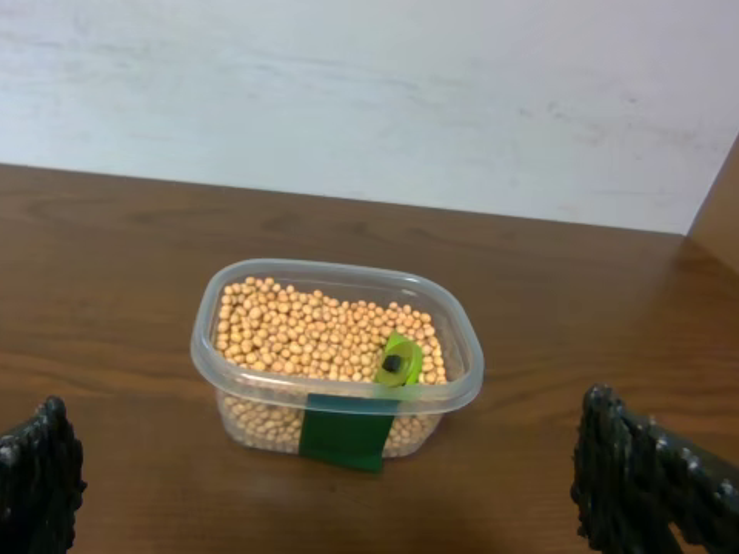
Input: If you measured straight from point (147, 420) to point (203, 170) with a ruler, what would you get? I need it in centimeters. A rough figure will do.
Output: 36 cm
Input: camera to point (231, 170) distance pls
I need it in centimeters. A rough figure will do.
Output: 58 cm
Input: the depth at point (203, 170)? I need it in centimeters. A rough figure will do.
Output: 57 cm
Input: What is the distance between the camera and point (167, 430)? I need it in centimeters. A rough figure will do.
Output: 28 cm
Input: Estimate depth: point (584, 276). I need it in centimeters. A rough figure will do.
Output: 55 cm
